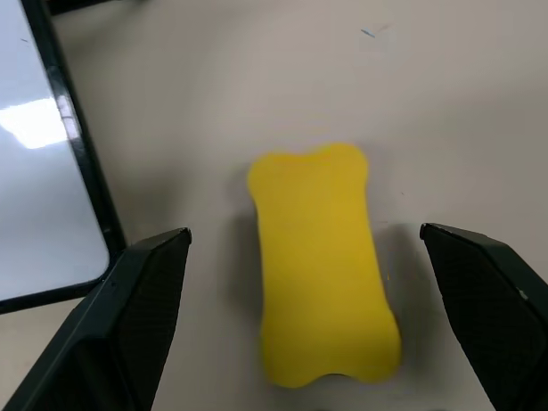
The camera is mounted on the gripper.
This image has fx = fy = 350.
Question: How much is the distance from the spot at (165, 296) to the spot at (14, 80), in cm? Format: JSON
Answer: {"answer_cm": 6.7}

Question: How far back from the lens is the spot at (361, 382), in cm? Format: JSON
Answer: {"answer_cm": 9.7}

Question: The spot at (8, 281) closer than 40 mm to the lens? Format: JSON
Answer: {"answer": false}

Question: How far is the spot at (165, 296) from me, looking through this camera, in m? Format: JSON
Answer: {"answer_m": 0.079}

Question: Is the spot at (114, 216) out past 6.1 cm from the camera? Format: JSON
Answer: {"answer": true}

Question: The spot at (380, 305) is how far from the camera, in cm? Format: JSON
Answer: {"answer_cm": 9.3}

